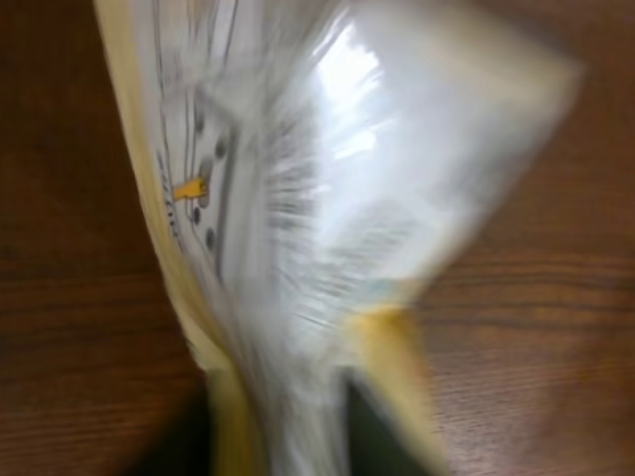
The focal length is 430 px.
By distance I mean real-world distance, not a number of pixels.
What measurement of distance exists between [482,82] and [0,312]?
0.222 metres

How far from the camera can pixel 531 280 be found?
0.217 m

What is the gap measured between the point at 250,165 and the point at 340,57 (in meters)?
0.063

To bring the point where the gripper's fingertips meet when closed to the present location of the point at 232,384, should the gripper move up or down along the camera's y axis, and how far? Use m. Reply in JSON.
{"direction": "down", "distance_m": 0.019}

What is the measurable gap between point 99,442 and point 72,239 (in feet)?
0.221

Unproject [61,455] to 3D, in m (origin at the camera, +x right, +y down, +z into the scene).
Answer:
(-0.082, 0.070, 0.130)

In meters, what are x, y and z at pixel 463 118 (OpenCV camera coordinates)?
(0.068, -0.056, 0.208)

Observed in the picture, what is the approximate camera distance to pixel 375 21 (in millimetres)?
192

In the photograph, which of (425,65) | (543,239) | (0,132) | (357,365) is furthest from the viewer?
(543,239)

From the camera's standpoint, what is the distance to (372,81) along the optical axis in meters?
0.188

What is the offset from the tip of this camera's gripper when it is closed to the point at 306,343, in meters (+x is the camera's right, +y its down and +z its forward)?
(0.004, 0.007, 0.071)

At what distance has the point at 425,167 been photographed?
0.196 m

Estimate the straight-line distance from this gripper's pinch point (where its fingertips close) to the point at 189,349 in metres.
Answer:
0.065

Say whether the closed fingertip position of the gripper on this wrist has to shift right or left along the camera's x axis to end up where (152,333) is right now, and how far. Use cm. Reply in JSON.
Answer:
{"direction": "left", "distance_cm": 4.8}

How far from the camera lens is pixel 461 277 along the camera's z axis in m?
0.200

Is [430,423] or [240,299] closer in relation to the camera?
[240,299]

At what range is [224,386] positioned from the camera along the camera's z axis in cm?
15.1

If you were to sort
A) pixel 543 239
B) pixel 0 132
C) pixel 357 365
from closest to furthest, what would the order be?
1. pixel 0 132
2. pixel 357 365
3. pixel 543 239

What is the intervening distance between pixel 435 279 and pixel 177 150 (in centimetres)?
12.1

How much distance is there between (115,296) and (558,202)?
214mm

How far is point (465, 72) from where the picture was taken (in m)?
0.210

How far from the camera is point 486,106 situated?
0.702 ft

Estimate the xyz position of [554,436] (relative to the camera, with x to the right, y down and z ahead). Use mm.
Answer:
(114, 96, 216)

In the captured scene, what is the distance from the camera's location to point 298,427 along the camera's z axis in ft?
0.528

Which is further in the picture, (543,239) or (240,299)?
(543,239)

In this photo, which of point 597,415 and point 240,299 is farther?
point 597,415

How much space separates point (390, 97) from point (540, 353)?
0.466ft
